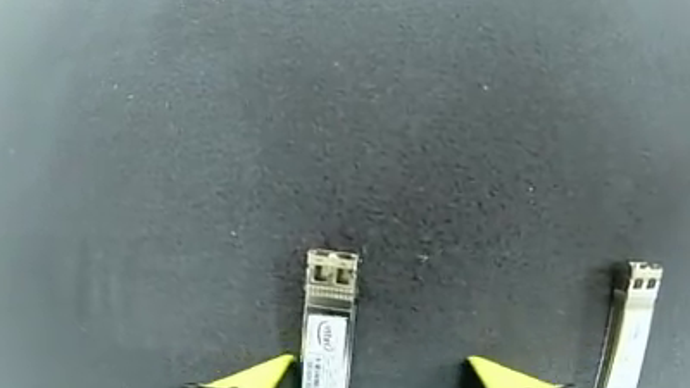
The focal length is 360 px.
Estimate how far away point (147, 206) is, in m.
0.106
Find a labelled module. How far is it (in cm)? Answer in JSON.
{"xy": [330, 269], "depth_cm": 9.5}
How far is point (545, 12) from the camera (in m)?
0.105
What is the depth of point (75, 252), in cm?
10.6
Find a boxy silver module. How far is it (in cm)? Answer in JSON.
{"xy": [640, 278], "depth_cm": 9.2}
